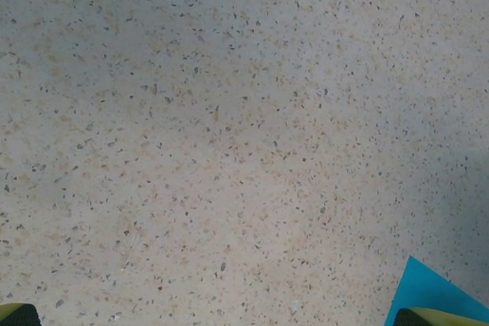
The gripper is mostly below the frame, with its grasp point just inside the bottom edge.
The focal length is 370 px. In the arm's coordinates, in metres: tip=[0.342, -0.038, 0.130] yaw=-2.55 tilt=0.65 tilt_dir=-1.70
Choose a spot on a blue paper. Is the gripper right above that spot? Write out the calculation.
Blue paper: pixel (422, 289)
Going straight down, the gripper lands at: (117, 249)
Error right in the image ≈ 0.253 m
Error up in the image ≈ -0.052 m
Image right, in the arm's axes = (cos(yaw), sin(yaw)) = (cos(-2.55), sin(-2.55)) = (-0.830, -0.558)
Image up, in the arm's axes = (-sin(yaw), cos(yaw)) = (0.558, -0.830)
Move = error right × image right + error up × image up = 0.253 × (-0.830, -0.558) + (-0.052) × (0.558, -0.830) = (-0.239, -0.098) m
New position = tip + move = (0.342, -0.038) + (-0.239, -0.098) = (0.103, -0.136) m
Distance to move = √((-0.239)² + (-0.098)²) = 0.258 m
Lined up (within 0.02 m)? 0.258 ≥ 0.02, so no
